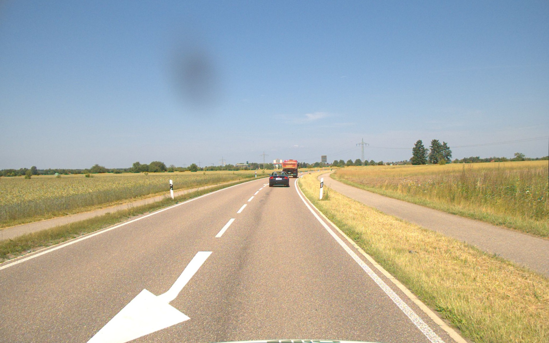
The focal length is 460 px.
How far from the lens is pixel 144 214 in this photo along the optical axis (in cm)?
1603

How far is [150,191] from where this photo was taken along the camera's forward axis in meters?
41.1

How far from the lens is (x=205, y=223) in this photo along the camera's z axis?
1312cm

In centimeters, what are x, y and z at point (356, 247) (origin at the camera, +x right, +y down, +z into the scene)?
(153, 149, 911)

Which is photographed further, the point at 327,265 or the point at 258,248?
the point at 258,248

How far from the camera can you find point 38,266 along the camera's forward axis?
23.7 ft

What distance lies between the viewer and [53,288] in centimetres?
582

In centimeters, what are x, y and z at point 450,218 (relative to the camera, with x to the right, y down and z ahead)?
(637, 176, 1716)

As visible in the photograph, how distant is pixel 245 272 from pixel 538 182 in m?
17.4

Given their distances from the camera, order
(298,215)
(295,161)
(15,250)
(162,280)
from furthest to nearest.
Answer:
(295,161) → (298,215) → (15,250) → (162,280)

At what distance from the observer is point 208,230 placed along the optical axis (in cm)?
1153

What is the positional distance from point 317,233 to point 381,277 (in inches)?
178

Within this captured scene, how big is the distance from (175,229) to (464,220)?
10.3 meters

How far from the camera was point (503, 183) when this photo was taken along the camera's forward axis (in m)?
20.5

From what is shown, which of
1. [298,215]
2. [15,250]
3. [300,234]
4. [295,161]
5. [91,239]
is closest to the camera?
[15,250]

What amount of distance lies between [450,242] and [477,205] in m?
10.3

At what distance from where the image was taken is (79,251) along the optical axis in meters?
8.45

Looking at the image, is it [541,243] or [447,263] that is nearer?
[447,263]

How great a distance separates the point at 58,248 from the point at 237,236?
3.65 meters

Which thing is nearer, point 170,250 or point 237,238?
point 170,250

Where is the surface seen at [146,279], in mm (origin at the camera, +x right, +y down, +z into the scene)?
(-1826, 1450, 6359)

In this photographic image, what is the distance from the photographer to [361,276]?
6.81 m

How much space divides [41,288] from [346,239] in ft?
20.5
